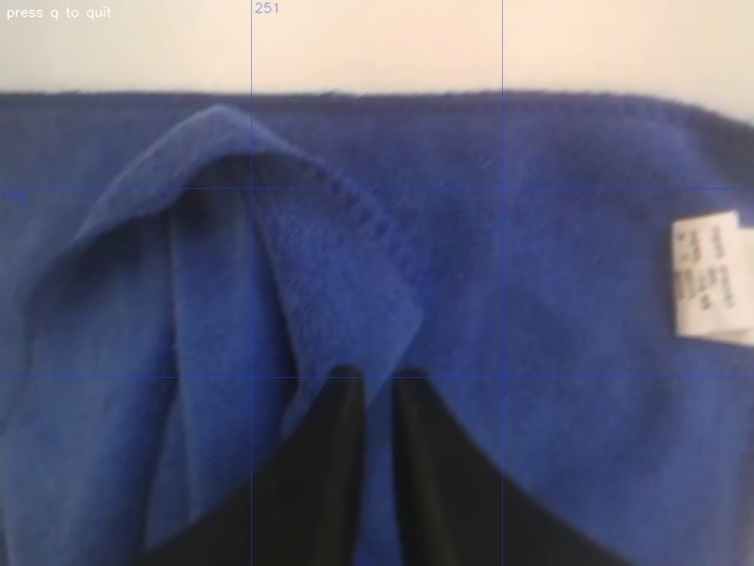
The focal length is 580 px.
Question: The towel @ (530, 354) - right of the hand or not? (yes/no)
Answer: Yes

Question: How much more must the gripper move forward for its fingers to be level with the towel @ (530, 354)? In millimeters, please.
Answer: About 20 mm.

